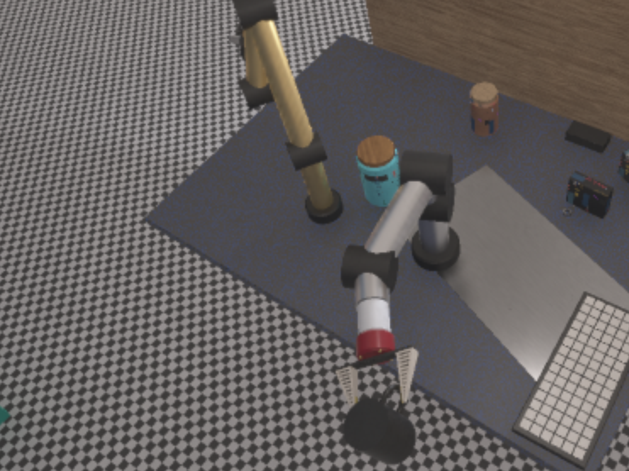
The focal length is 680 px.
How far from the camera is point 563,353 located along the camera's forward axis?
1163mm

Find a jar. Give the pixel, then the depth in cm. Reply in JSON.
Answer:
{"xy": [484, 109], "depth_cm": 144.1}

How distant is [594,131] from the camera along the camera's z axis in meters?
1.43

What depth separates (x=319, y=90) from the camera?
1.72 m

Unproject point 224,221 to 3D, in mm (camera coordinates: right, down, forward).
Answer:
(-191, -34, 1531)

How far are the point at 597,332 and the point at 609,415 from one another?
14.6cm

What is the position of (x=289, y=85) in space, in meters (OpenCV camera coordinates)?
(-0.045, -0.274, 1.249)

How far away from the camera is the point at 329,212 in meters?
1.44

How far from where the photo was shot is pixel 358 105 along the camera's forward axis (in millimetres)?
1657

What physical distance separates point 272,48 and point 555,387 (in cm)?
76.8

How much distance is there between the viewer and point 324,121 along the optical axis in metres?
1.65

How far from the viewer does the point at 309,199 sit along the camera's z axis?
147.1 centimetres

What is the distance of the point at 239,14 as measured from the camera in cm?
116.7

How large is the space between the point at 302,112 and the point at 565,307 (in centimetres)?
61.4
